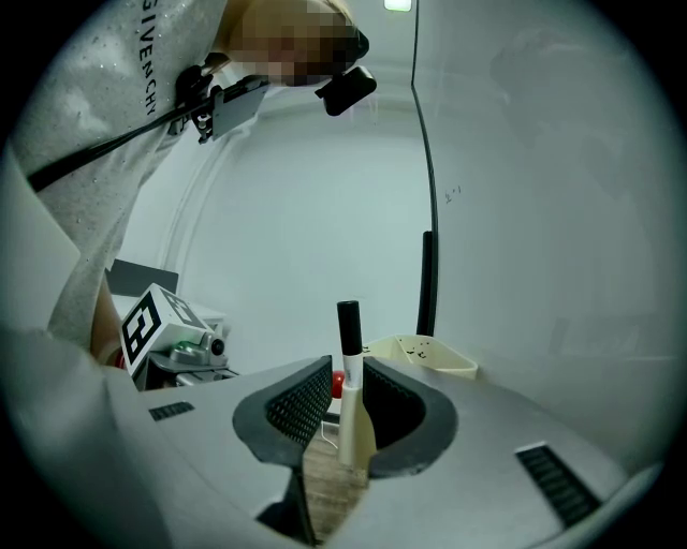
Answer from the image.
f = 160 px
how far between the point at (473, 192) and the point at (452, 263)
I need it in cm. ~8.9 cm
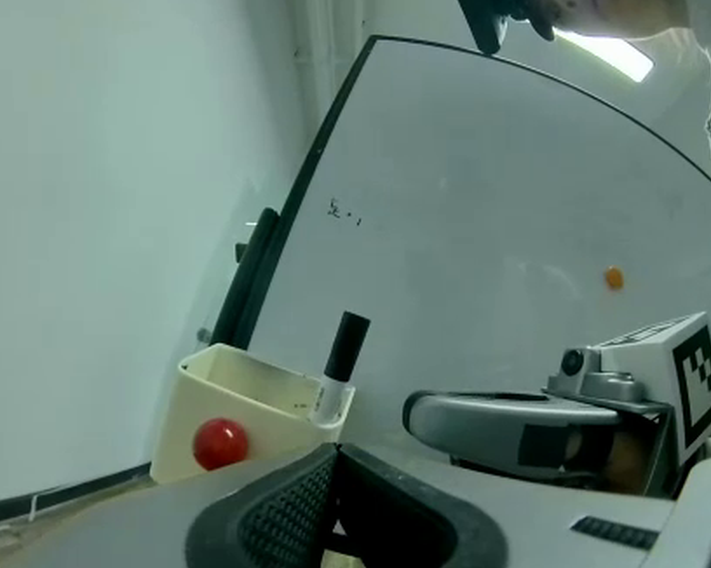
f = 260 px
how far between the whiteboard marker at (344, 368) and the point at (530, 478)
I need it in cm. ~11.5 cm
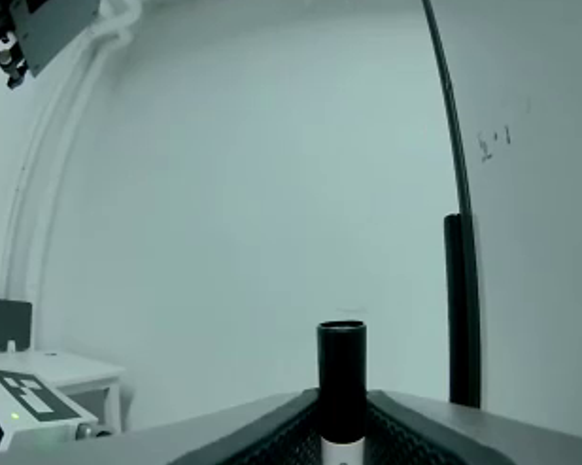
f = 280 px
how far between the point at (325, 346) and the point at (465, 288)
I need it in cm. ~15.1 cm
